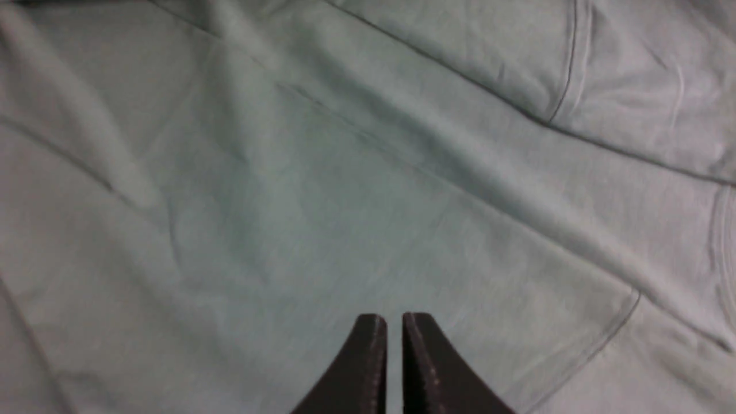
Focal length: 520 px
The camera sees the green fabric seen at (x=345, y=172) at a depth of 275 mm.
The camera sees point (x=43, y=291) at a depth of 265 mm.
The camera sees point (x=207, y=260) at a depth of 266 mm.
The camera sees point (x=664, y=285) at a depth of 258 mm.
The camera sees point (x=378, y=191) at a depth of 273 mm.
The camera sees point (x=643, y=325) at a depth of 255 mm.
